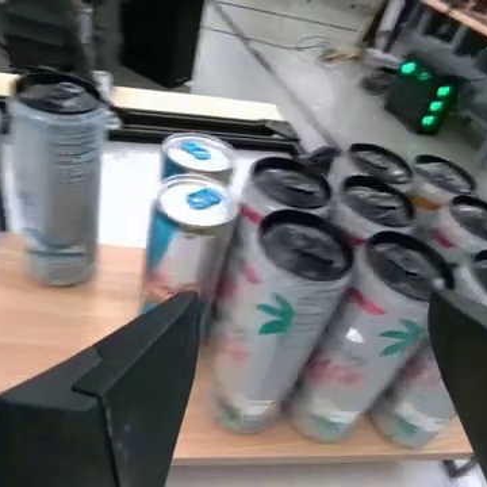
Estimate the distance between the camera and the silver can near column 196, row 154. In centimetres, please. Just the number. Answer: 30.7
Estimate the distance between the camera and the carried can near column 57, row 112. In centimetres, please. Just the number. Answer: 26.5
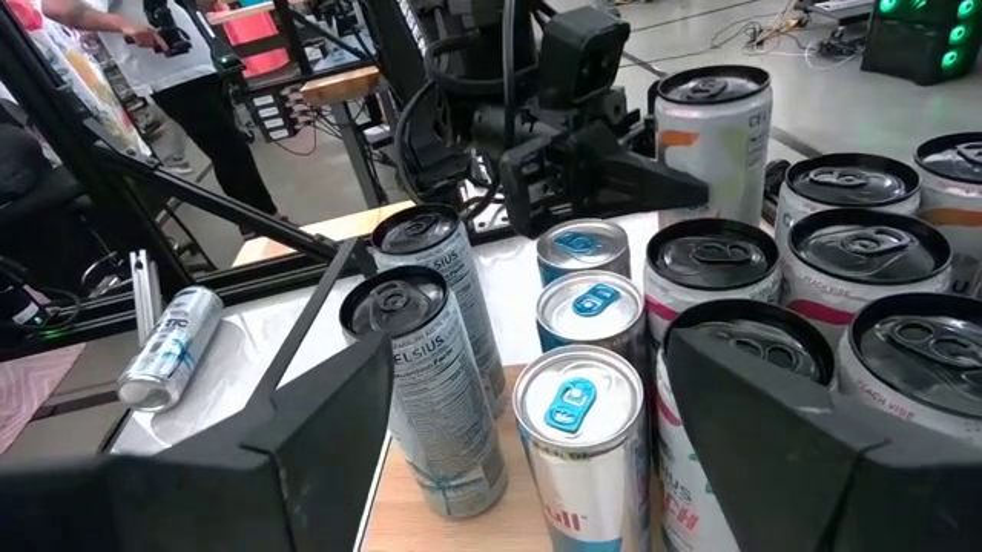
Estimate the distance between the camera and the silver can near column 151, row 384. In centimetres, please. Just the number. Answer: 48.8
Estimate the distance between the camera and the dark-topped can near column 711, row 261. In centimetres, please. Just the number. Answer: 22.1
